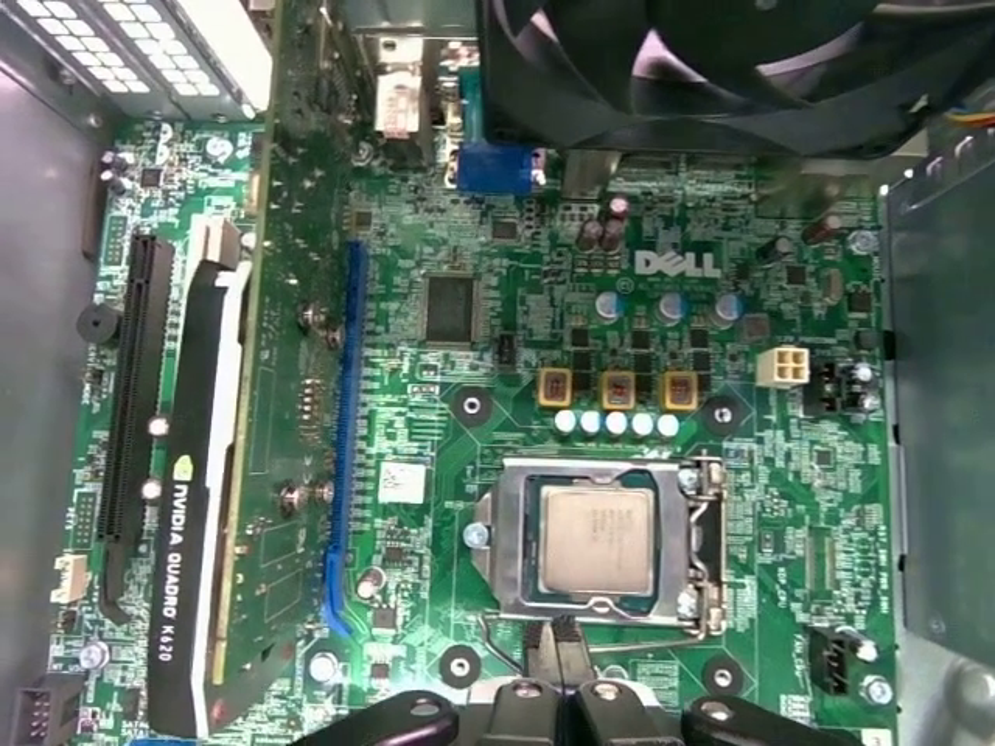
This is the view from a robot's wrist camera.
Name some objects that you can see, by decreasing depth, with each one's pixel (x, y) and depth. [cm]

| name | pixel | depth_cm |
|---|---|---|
| green motherboard | [409, 336] | 18.7 |
| silver computer processor | [585, 540] | 17.4 |
| metal CPU socket | [596, 540] | 17.4 |
| blue memory slot | [347, 425] | 17.4 |
| black expansion slot | [129, 446] | 17.3 |
| black cooling fan | [841, 78] | 12.7 |

